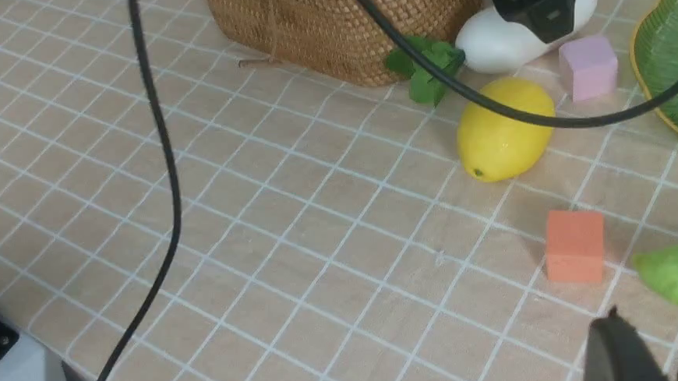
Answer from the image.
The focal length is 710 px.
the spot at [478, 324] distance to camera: 0.472 meters
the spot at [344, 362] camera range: 0.484 meters
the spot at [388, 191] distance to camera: 0.562 meters
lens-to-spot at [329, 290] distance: 0.522 meters
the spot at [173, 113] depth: 0.693 meters
